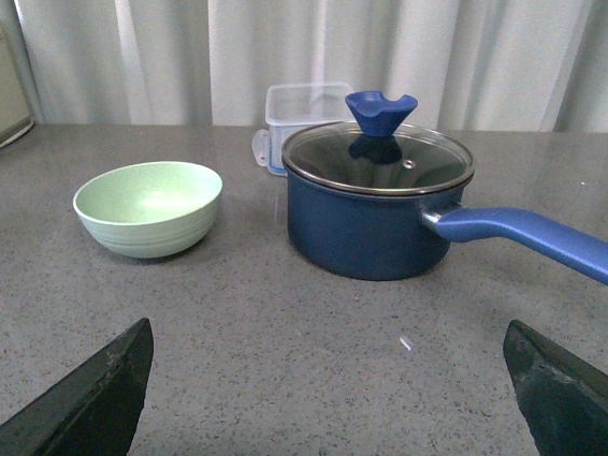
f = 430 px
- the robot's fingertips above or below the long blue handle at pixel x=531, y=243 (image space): Below
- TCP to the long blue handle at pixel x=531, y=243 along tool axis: 6 inches
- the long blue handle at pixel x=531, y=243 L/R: Right
